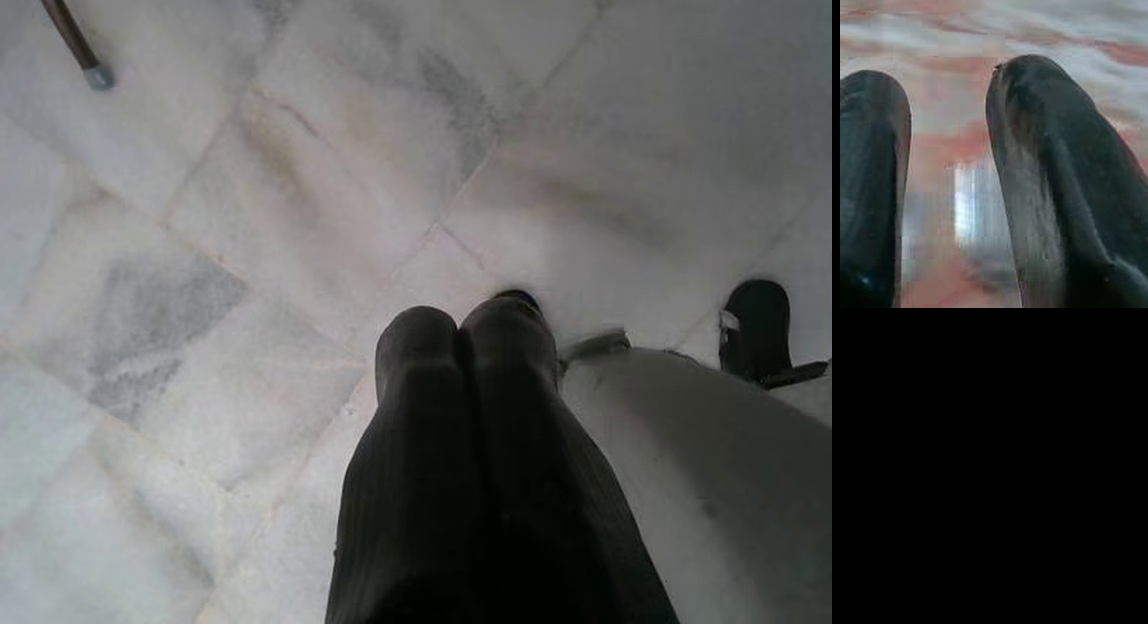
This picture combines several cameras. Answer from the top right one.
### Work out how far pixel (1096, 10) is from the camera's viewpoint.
Approximately 17.2 inches.

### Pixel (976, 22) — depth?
Approximately 15.7 inches.

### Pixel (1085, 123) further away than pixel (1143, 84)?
No.

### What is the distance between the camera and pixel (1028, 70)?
Approximately 3.9 inches.

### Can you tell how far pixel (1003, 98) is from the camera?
Approximately 3.9 inches.

